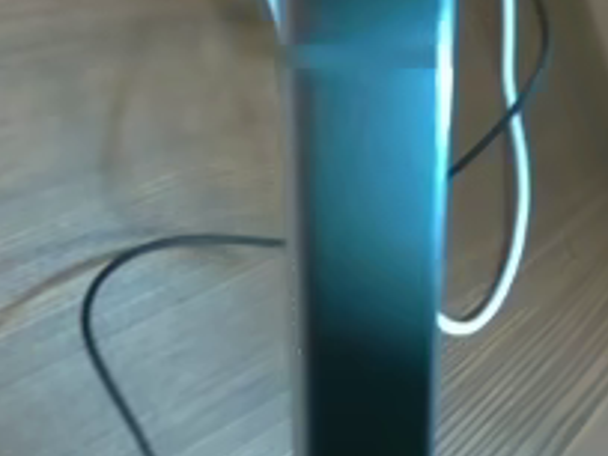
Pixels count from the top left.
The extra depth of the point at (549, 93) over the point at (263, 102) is 24.2 cm.
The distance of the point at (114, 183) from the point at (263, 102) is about 11.6 cm.
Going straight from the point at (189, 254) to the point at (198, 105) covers 8.0 cm.
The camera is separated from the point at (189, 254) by 48.5 cm.
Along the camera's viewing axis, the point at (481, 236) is 67.0 cm out.
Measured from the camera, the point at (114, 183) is 46.1 cm away.
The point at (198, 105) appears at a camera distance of 50.7 cm.
